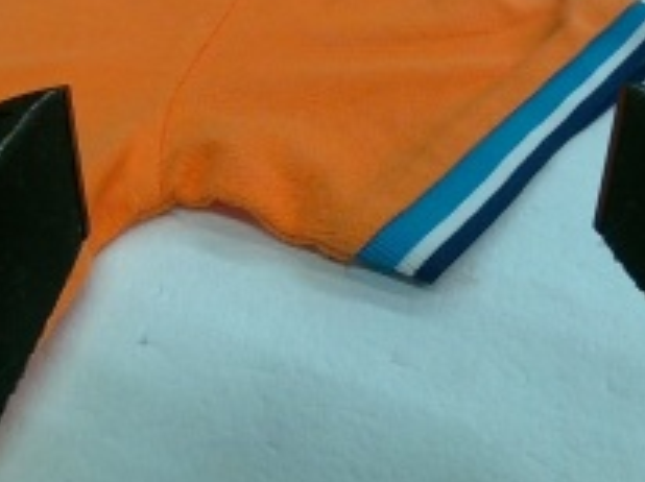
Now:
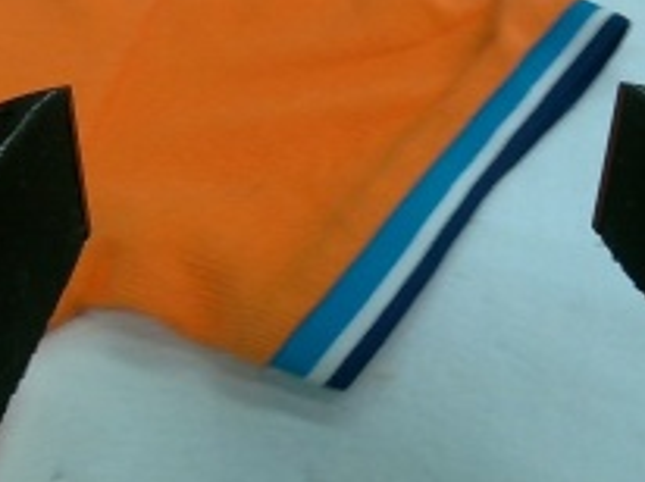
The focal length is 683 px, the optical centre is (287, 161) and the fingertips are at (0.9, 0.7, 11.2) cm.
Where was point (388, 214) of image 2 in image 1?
[469, 149]
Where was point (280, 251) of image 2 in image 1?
[369, 167]
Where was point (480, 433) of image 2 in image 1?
[564, 333]
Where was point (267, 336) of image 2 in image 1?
[361, 225]
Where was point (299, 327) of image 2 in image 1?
[391, 222]
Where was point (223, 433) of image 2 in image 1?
[310, 315]
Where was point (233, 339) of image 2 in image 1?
[328, 227]
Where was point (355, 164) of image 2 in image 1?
[435, 112]
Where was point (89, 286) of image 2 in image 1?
[187, 179]
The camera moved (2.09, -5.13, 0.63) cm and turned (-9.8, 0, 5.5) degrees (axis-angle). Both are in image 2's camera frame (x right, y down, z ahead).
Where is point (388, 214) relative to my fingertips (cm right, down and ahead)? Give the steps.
Same point in image 1: (469, 149)
Lens distortion: small
Corrected for the turn = (469, 149) rotated by (9.8, 0, -5.5) degrees = (465, 13)
Shift in y = 13 - 214 = -201 px
Pixels from centre = 13 - 161 = -148 px
Depth = (focal length * move down - pixels from centre * move ahead) / shift = (683 * (-5.13) - (-148) * 0.63) / (-201) = (-3503.79 - (-93.24)) / (-201) = -3410.55 / (-201) = 17.0 cm
Right of the camera = (x - centre x) * depth / focal length = (388 - 287) * 17.0 / 683 = 2.5 cm
Down from the camera = (y - centre y) * depth / focal length = (214 - 161) * 17.0 / 683 = 1.3 cm
From the fingertips = (right, down, depth) - fingertips = (2.5, 1.3, 17.0) - (0.9, 0.7, 11.2) = (1.6, 0.6, 5.8) cm
Would the fingertips close on that exact spot? no
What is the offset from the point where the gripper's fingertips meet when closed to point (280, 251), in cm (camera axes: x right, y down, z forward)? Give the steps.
Same point in image 1: (369, 167)
Lens distortion: small
Corrected for the turn = (369, 167) rotated by (9.8, 0, -5.5) degrees = (365, 41)
Shift in y = 41 - 251 = -210 px
Pixels from centre = 41 - 161 = -120 px
Depth = (focal length * move down - pixels from centre * move ahead) / shift = (683 * (-5.13) - (-120) * 0.63) / (-210) = (-3503.79 - (-75.6)) / (-210) = -3428.19 / (-210) = 16.3 cm
Right of the camera = (x - centre x) * depth / focal length = (280 - 287) * 16.3 / 683 = -0.2 cm
Down from the camera = (y - centre y) * depth / focal length = (251 - 161) * 16.3 / 683 = 2.1 cm
From the fingertips = (right, down, depth) - fingertips = (-0.2, 2.1, 16.3) - (0.9, 0.7, 11.2) = (-1.1, 1.4, 5.1) cm
Would the fingertips close on that exact spot? no
